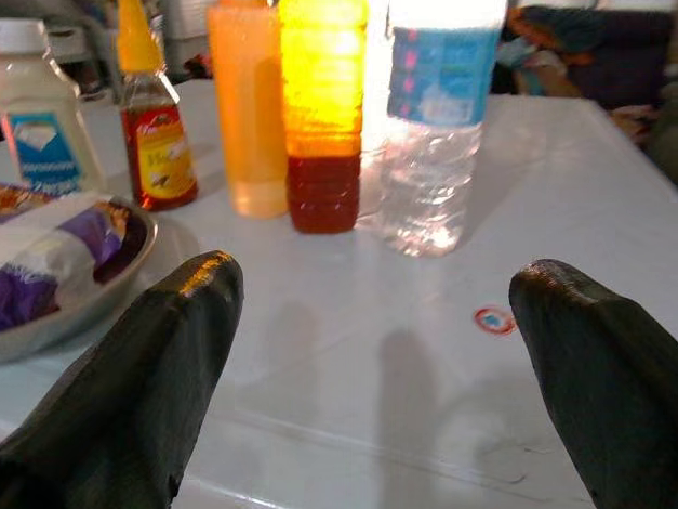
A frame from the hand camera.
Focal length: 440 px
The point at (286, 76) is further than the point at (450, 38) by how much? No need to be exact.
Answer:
0.06 m behind.
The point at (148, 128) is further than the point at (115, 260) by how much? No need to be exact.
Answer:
0.09 m behind.
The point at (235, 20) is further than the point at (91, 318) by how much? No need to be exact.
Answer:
0.07 m behind.
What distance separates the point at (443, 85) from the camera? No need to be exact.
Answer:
Around 0.26 m.
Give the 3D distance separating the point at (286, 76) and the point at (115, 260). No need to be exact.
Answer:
It comes to 0.17 m.
